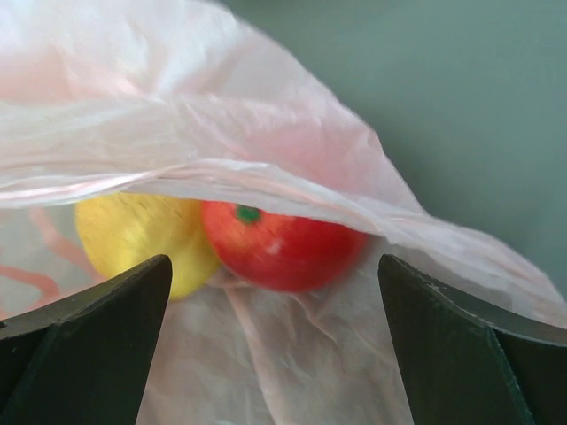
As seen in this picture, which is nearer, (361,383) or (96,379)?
(96,379)

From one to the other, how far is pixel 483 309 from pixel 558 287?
0.076 m

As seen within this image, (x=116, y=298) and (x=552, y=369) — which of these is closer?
(x=552, y=369)

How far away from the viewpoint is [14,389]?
6.2cm

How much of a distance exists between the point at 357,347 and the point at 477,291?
60 millimetres

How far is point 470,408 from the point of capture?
79mm

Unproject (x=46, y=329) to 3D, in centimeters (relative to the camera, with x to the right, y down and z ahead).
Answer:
(-5.0, 2.4, 7.2)

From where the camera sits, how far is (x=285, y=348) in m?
0.185

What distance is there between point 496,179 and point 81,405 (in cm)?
17.8

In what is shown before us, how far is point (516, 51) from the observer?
0.562ft

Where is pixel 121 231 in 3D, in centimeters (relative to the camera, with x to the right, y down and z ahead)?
(-7.4, 0.7, 15.9)

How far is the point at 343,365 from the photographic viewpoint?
0.553 feet

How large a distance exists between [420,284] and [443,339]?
0.020m

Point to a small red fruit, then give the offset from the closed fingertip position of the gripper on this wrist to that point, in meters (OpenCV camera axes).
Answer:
(283, 249), offset (0.004, -0.006, -0.006)

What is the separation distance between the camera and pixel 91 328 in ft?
0.282

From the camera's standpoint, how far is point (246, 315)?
0.650 feet

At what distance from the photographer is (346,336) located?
17.2 cm

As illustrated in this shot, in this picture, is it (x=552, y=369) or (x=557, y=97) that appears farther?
(x=557, y=97)

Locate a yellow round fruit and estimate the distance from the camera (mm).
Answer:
(134, 234), 158 mm
